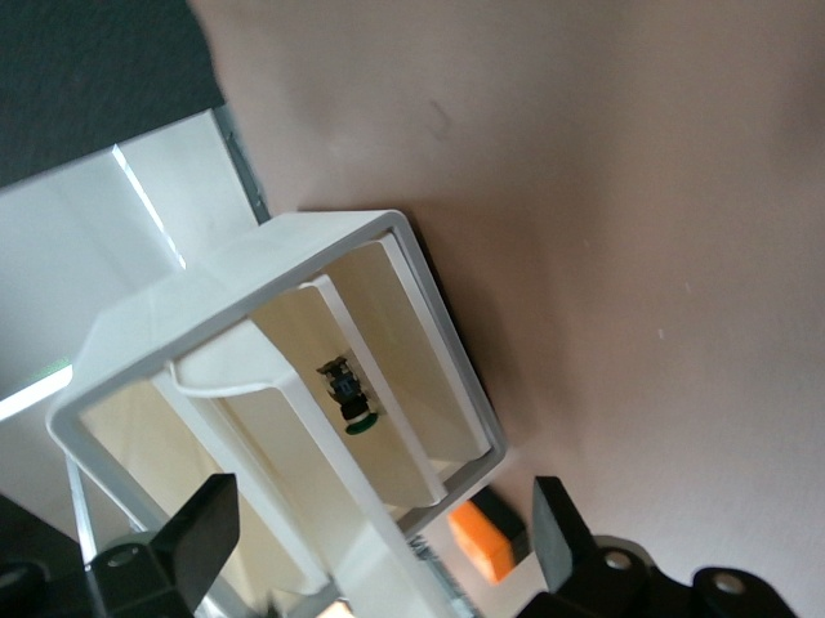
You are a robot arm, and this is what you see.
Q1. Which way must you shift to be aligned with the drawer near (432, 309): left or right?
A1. right

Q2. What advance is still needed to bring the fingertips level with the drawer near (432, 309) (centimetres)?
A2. 28.0 centimetres

